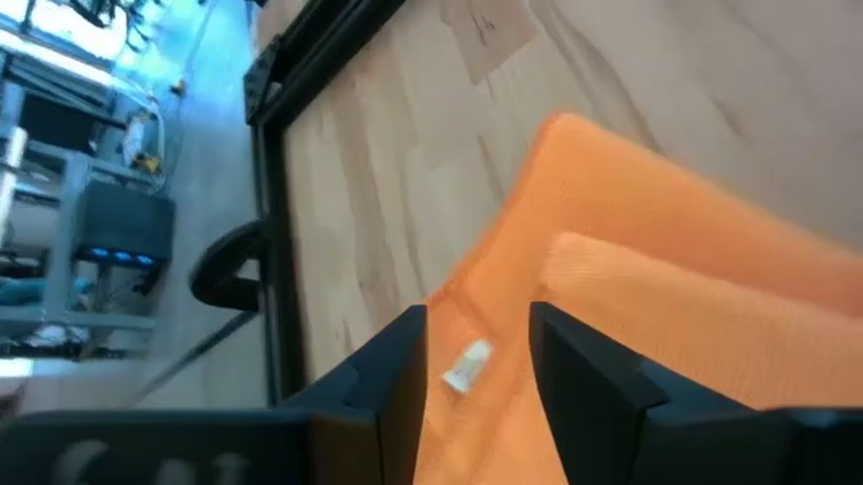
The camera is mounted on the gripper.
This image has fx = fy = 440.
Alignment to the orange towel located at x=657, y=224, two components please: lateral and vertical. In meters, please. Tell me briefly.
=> 0.072 metres right and 0.008 metres up, roughly.
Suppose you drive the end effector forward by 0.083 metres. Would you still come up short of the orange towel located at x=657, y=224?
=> no
